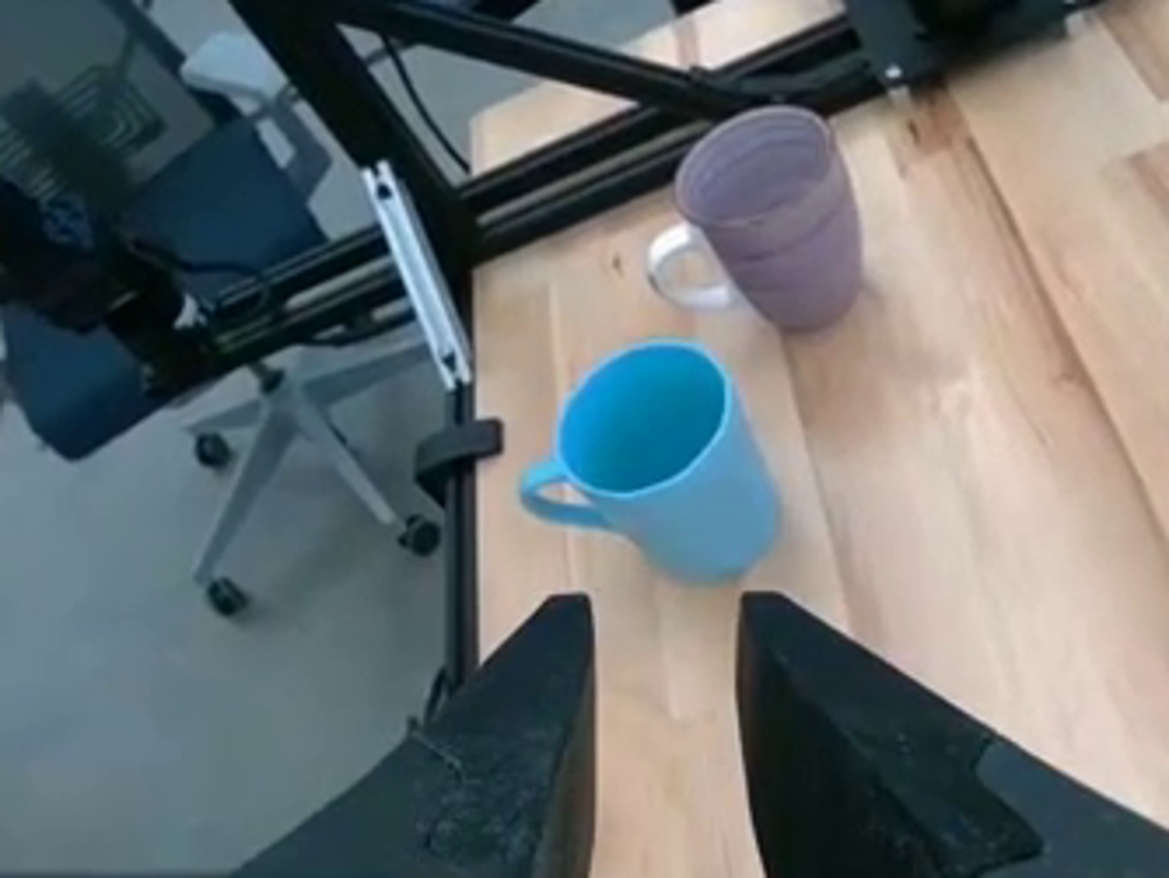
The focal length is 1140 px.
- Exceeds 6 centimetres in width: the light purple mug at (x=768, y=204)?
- Yes.
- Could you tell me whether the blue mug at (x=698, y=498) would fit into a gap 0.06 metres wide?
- No.
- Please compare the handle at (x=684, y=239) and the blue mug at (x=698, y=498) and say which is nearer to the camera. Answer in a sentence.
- Between the handle at (x=684, y=239) and the blue mug at (x=698, y=498), the lens is nearest to the blue mug.
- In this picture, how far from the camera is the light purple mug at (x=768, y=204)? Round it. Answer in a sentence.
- Relative to the camera, the light purple mug at (x=768, y=204) sits at a depth of 60 centimetres.
